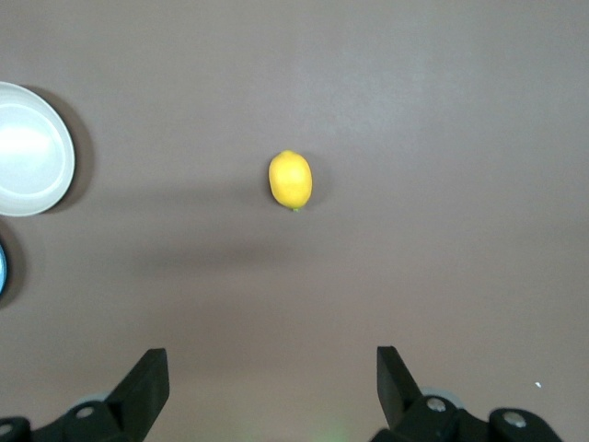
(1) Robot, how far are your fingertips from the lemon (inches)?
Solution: My estimate: 14.3 in.
